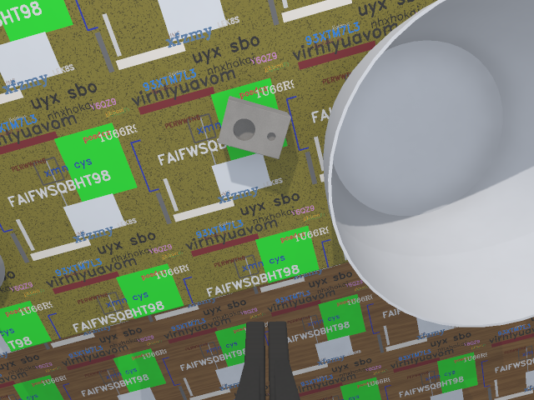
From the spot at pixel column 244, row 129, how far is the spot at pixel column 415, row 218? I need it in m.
About 0.223 meters.
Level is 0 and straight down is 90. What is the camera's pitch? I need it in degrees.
About 71 degrees.
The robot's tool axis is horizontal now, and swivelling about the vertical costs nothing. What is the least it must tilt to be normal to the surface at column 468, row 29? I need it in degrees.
About 14 degrees.
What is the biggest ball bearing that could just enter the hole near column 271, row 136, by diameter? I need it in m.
About 0.008 meters.
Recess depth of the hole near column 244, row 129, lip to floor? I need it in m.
About 0.013 meters.
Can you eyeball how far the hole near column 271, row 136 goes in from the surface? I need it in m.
About 0.004 meters.
